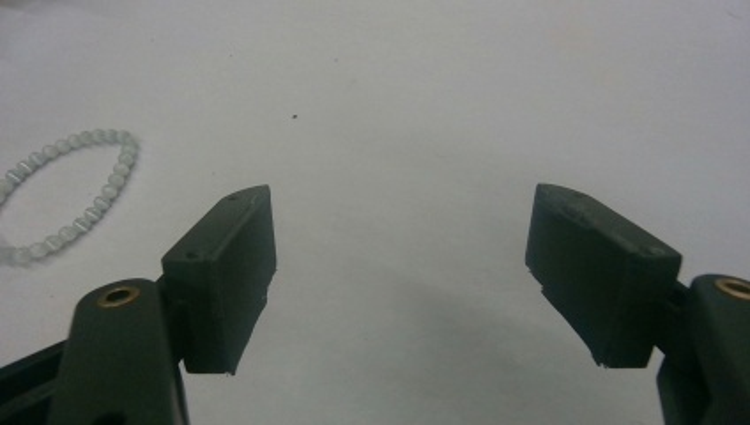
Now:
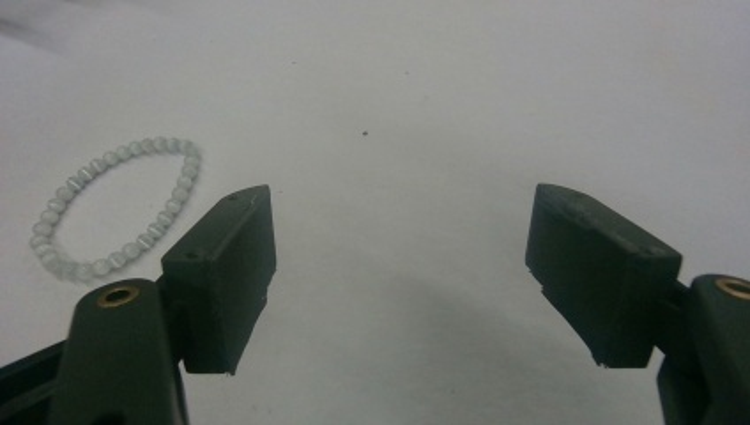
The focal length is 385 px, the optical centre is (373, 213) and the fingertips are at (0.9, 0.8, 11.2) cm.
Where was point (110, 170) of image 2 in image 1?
[50, 163]
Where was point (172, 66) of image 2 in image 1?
[112, 64]
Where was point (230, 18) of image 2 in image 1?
[172, 18]
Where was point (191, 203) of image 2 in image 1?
[128, 189]
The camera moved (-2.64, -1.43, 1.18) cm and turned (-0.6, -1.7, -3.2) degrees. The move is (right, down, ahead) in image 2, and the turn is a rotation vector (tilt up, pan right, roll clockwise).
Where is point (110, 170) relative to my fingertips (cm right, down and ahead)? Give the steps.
In image 1: (50, 163)
Lens distortion: small
Corrected for the turn = (50, 163) rotated by (0.6, 1.7, 3.2) degrees = (72, 143)
Parallax in x = 72 - 110 = -38 px
Pixels from centre = 72 - 373 = -301 px
Depth = (focal length · move right - pixels from centre · move ahead) / parallax = (385 · (-2.64) - (-301) · 1.18) / (-38) = (-1016.4 - (-355.18)) / (-38) = -661.22 / (-38) = 17.4 cm
Right of the camera ≈ -12.0 cm
Down from the camera ≈ -2.0 cm
Offset = (right, down, depth) - fingertips = (-12.0, -2.0, 17.4) - (0.9, 0.8, 11.2) = (-12.9, -2.8, 6.2) cm
Between the fingers? no
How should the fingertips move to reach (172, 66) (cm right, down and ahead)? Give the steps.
In image 1: (112, 64)
Lens distortion: small
Corrected for the turn = (112, 64) rotated by (0.6, 1.7, 3.2) degrees = (136, 48)
Parallax in x = 136 - 172 = -36 px
Pixels from centre = 136 - 373 = -237 px
Depth = (focal length · move right - pixels from centre · move ahead) / parallax = (385 · (-2.64) - (-237) · 1.18) / (-36) = (-1016.4 - (-279.66)) / (-36) = -736.74 / (-36) = 20.5 cm
Right of the camera = (x - centre x) · depth / focal length = (172 - 373) · 20.5 / 385 = -10.7 cm
Down from the camera = (y - centre y) · depth / focal length = (66 - 213) · 20.5 / 385 = -7.8 cm
Offset = (right, down, depth) - fingertips = (-10.7, -7.8, 20.5) - (0.9, 0.8, 11.2) = (-11.6, -8.6, 9.3) cm
Between the fingers? no
